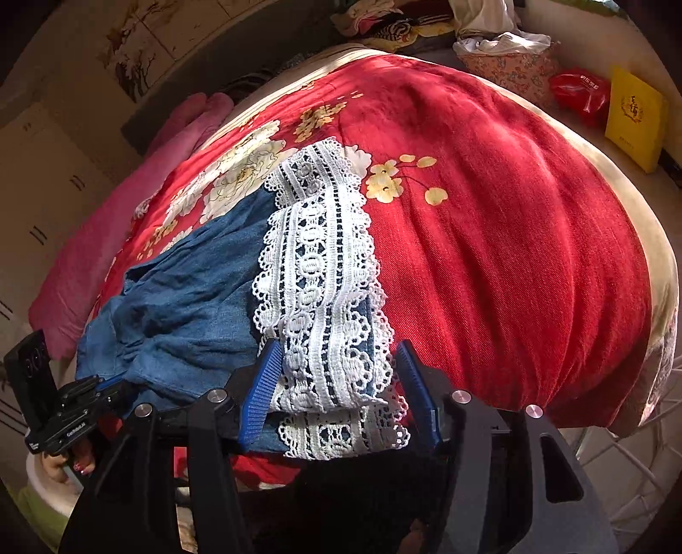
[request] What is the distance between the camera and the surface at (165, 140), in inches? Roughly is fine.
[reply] Around 43 in.
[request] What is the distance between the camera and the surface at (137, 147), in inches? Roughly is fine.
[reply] Around 68 in.
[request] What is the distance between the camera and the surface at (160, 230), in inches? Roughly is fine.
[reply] Around 16 in.
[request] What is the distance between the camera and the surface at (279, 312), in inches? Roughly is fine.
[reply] Around 6 in.
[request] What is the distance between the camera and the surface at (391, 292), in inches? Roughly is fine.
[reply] Around 6 in.
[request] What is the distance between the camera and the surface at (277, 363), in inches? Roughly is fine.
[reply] Around 4 in.
